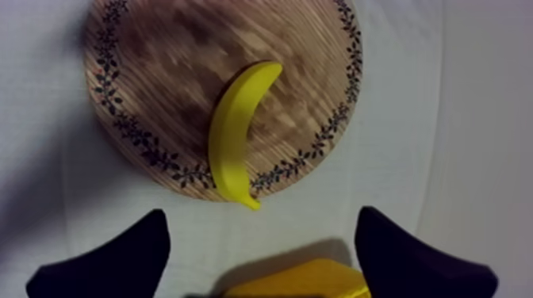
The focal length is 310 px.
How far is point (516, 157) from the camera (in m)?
0.367
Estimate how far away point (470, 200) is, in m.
0.429
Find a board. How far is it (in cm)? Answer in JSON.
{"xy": [158, 71], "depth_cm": 25.5}
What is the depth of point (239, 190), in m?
0.278
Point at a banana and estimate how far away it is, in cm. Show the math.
Position in the image: (234, 135)
Edges: (229, 200), (251, 64)
Apparent span = √((251 - 229)² + (200 - 64)²) = 138 px
Physical span ≈ 12.9 cm
Depth = focal length × physical span / apparent span = 310 × 12.9 / 138 = 29.0 cm
